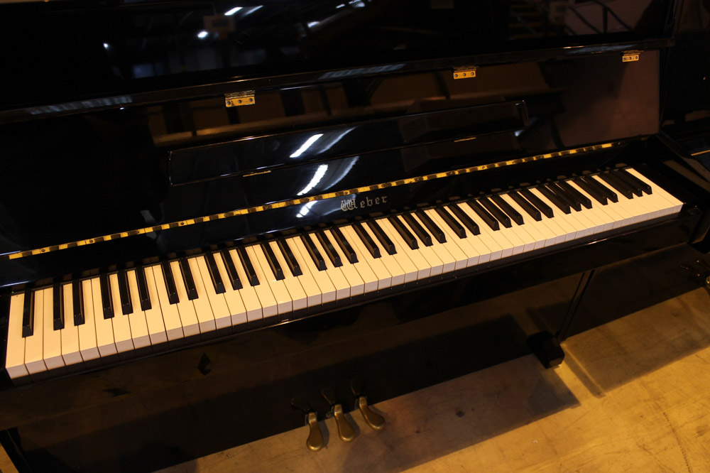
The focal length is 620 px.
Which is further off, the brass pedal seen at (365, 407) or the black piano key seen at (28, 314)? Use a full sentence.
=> From the camera's viewpoint, the farther of the brass pedal seen at (365, 407) and the black piano key seen at (28, 314) is the brass pedal.
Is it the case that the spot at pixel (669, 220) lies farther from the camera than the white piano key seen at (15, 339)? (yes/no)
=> Yes
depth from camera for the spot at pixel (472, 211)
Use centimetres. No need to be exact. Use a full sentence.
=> The depth of the spot at pixel (472, 211) is 116 cm.
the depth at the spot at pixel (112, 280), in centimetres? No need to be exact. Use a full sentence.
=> Looking through the camera, the spot at pixel (112, 280) is about 101 cm away.
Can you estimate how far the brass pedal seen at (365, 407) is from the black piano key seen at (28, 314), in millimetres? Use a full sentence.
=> As the crow flies, the black piano key seen at (28, 314) to the brass pedal seen at (365, 407) is 716 mm.
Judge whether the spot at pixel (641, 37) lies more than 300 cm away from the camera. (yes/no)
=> No
